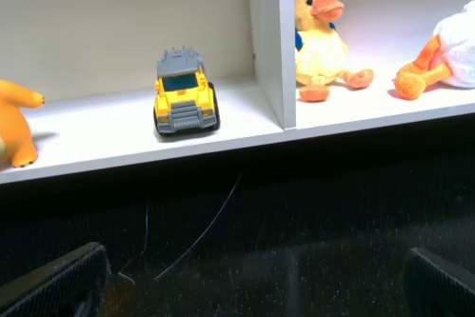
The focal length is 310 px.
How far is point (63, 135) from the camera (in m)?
0.345
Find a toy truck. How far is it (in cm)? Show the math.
Pixel: (187, 109)
Opposite edges: (178, 50), (188, 128)
Apparent span = sqrt((188 - 178)**2 + (128 - 50)**2) = 79 px
Real span ~ 7.8 cm
Distance from the camera = focal length * real span / apparent span = 310 * 7.8 / 79 = 30.6 cm
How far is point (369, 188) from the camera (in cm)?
36.3
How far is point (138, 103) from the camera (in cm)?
40.4
